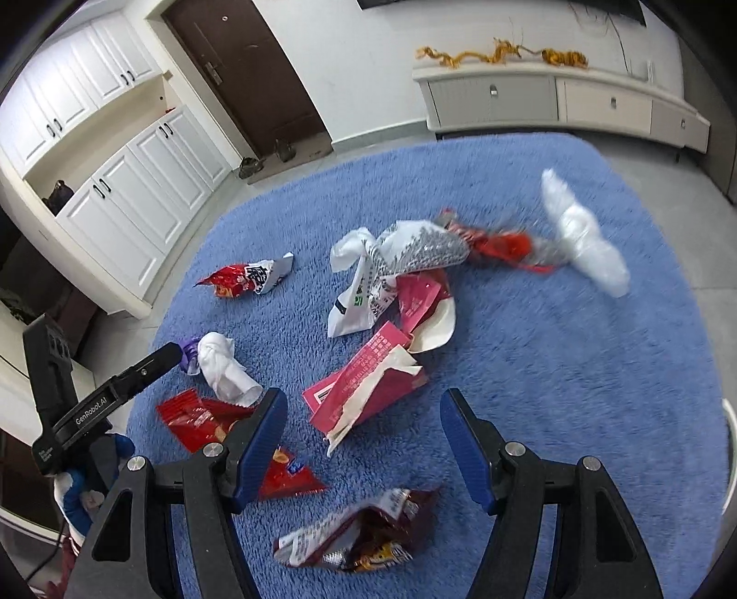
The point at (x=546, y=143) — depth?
That's 22.8 cm.

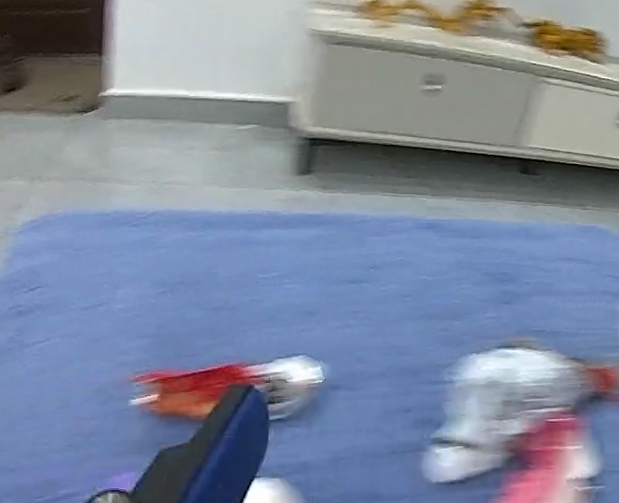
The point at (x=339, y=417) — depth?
That's 32.9 cm.

